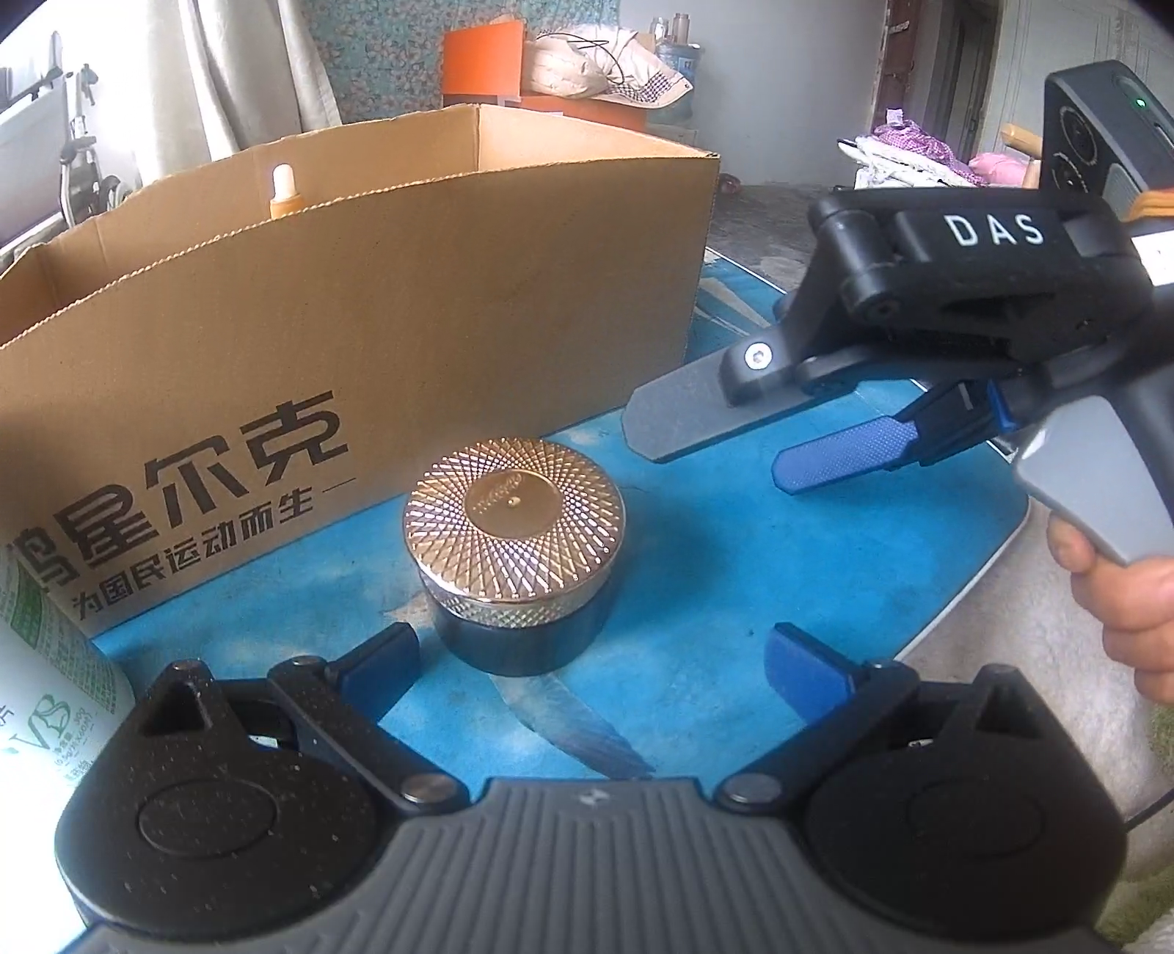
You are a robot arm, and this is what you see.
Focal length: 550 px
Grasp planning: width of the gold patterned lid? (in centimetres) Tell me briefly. Roughly 5.6 centimetres.
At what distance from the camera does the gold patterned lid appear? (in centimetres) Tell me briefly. That's 13.7 centimetres.
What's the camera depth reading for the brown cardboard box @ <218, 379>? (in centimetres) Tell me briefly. That's 12.5 centimetres.
